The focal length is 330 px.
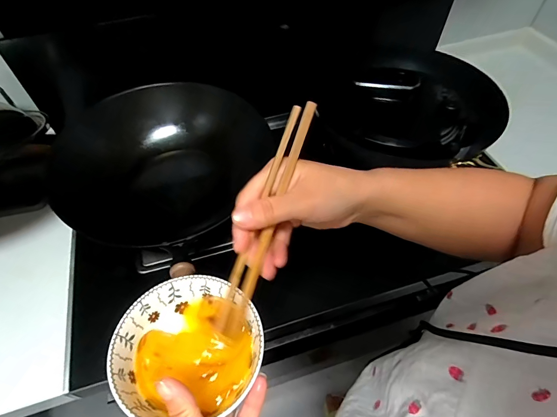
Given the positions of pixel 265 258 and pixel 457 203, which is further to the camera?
pixel 457 203

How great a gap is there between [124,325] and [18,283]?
1.550ft

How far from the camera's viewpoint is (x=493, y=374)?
20.9 centimetres

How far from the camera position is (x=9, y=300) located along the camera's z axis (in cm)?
56.6

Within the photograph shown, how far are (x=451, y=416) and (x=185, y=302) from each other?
21.7 centimetres

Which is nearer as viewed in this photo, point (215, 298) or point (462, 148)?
point (215, 298)

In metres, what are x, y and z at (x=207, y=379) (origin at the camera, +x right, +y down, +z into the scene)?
(-0.055, 0.133, 0.252)

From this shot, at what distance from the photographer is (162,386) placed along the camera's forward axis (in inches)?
8.13

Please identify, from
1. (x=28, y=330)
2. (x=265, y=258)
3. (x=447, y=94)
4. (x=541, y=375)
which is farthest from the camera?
(x=447, y=94)

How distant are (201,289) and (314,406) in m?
1.118

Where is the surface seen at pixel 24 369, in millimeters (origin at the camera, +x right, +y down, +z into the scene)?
(-404, 256, 509)

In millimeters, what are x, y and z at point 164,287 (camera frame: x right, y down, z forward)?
(-98, 69, 282)

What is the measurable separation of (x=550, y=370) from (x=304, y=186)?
0.583 feet

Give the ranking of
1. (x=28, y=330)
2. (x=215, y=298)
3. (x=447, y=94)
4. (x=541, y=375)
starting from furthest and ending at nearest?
(x=447, y=94) → (x=28, y=330) → (x=215, y=298) → (x=541, y=375)

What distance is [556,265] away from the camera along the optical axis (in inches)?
9.10

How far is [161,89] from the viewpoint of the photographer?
2.029 ft

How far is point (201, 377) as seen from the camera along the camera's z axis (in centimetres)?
25.2

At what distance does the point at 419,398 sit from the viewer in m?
0.236

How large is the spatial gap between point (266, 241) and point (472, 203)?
18.9 cm

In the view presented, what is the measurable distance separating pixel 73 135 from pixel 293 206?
448mm

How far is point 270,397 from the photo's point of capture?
46.35 inches

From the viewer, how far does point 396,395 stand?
0.257 m

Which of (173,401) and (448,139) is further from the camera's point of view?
(448,139)
